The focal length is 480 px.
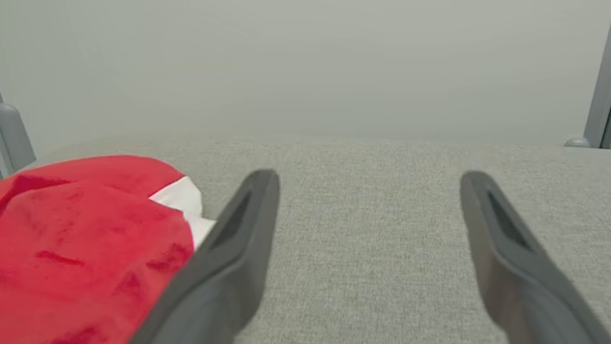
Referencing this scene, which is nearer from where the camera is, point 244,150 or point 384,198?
point 384,198

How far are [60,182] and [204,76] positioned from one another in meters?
0.480

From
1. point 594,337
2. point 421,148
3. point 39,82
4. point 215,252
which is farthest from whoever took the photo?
point 39,82

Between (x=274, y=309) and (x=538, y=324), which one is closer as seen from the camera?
(x=538, y=324)

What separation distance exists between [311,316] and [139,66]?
649mm

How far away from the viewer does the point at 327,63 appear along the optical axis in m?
0.705

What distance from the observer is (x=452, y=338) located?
8.84 inches

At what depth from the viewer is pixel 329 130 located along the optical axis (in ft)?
2.474

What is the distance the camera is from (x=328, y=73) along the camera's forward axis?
713mm

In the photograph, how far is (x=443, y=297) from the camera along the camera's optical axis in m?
0.248

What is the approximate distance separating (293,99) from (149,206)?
48.1 centimetres

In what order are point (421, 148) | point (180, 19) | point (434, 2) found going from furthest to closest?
point (180, 19) > point (434, 2) > point (421, 148)

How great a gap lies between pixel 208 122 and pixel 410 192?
1.743ft

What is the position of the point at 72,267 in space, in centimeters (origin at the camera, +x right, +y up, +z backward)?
(-12.2, -5.1, -27.4)

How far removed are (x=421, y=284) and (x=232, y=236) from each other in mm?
191

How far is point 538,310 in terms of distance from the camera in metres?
0.066

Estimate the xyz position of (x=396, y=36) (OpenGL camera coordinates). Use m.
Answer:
(0.130, 0.192, -0.656)

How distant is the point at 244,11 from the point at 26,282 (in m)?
0.523

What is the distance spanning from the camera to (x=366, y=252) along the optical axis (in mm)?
285

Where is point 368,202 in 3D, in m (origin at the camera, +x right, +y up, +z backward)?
(0.045, -0.022, -0.334)

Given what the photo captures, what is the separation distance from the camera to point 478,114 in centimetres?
68.2

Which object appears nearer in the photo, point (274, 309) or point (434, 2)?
point (274, 309)

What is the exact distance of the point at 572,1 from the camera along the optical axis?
57.0 cm
